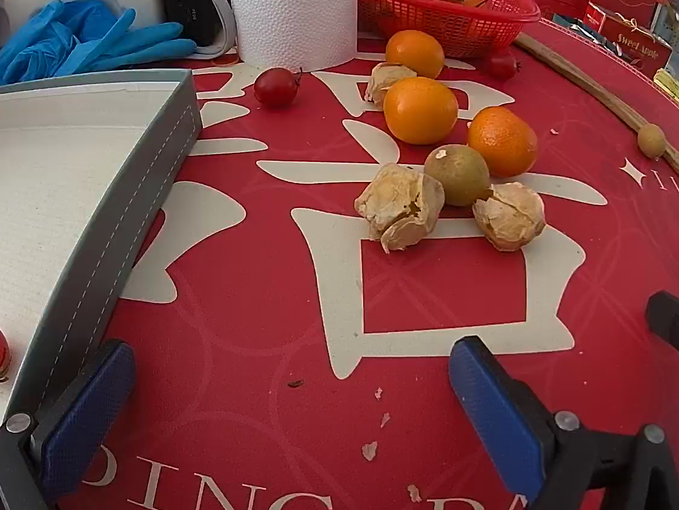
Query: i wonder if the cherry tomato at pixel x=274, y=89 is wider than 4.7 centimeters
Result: No.
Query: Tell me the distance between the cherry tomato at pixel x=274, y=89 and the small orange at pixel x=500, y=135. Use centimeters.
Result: 11.4 centimeters.
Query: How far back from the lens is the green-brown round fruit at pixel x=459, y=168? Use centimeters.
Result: 13.3 centimeters.
